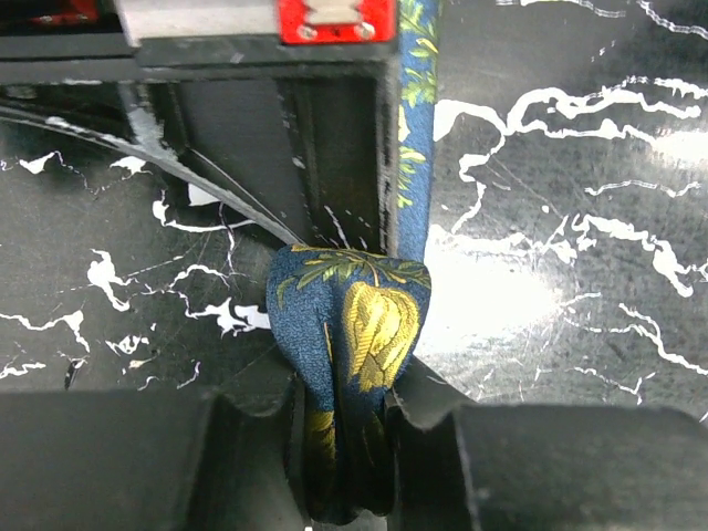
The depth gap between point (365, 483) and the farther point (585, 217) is 7.3 cm.
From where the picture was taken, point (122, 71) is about 8.6 cm away.
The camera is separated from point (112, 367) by 14.7 cm.
